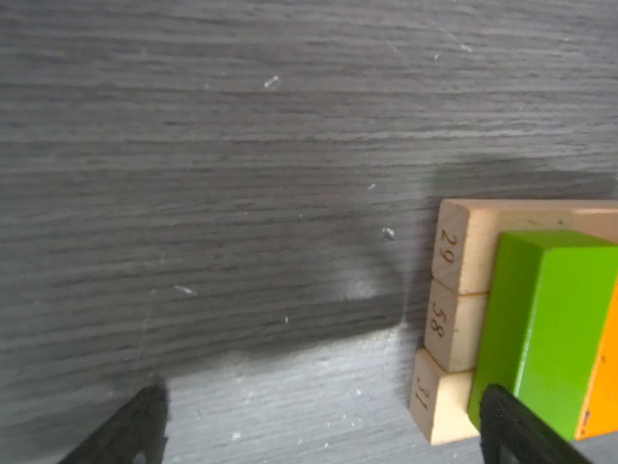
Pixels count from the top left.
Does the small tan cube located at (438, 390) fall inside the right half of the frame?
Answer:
Yes
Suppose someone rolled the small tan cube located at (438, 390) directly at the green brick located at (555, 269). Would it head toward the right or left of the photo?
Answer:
Right
